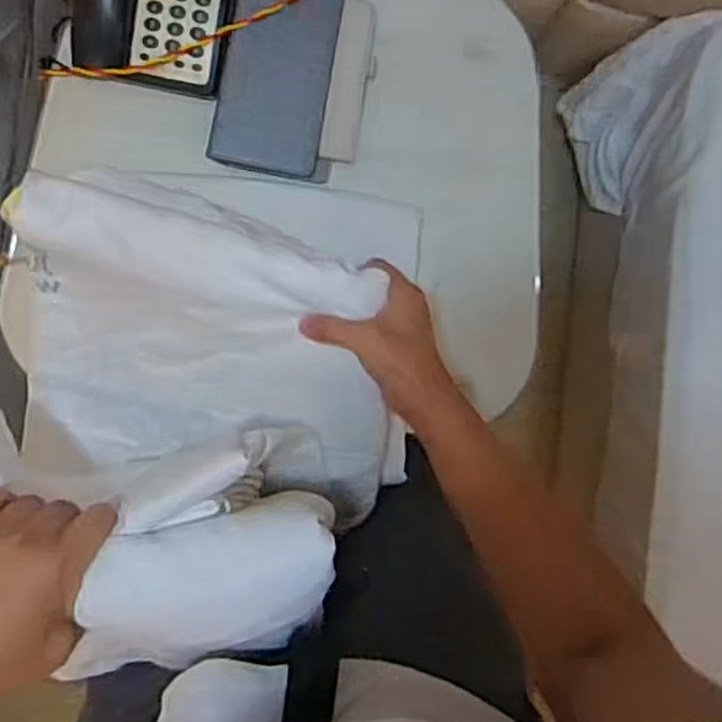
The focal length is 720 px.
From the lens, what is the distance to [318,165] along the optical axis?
2.668 feet

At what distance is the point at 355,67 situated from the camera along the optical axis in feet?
2.617

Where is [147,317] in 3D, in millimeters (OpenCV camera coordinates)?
(-178, -41, 626)

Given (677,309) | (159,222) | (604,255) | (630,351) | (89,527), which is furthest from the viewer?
(604,255)

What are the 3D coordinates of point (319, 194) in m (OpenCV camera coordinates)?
(-0.043, -0.182, 0.762)

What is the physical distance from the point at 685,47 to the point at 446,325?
0.555 m

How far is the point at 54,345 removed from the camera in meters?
0.694

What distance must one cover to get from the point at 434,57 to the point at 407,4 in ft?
0.222

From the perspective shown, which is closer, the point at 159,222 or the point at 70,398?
the point at 159,222

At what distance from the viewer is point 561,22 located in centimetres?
107.6

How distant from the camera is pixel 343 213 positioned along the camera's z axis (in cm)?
76.5

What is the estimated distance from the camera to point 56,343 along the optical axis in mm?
690

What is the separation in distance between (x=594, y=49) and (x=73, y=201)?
869 millimetres

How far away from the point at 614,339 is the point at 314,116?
621mm

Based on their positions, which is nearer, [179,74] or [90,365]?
[90,365]

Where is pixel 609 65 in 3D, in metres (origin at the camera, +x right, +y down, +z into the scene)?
(0.402, -0.477, 1.084)

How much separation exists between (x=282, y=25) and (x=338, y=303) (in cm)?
39.7

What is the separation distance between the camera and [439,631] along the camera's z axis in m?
0.549

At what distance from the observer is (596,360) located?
4.193 feet

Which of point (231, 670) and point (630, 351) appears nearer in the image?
point (231, 670)

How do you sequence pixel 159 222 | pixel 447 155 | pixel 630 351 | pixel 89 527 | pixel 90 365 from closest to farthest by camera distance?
pixel 89 527, pixel 159 222, pixel 90 365, pixel 447 155, pixel 630 351

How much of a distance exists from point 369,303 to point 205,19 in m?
0.429

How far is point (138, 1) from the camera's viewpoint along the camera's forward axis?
752 mm
